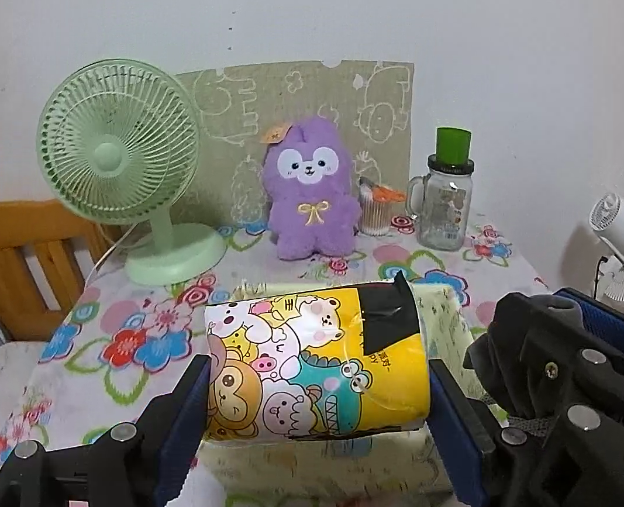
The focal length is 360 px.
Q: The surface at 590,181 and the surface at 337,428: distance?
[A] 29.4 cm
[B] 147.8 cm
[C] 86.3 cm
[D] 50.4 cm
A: C
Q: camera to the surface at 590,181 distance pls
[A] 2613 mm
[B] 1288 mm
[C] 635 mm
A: C
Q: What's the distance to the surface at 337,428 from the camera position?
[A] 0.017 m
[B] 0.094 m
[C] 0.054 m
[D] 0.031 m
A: B
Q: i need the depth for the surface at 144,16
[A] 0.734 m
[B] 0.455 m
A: B
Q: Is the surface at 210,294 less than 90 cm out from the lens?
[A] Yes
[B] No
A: A
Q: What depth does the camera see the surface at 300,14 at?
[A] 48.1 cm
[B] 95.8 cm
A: A
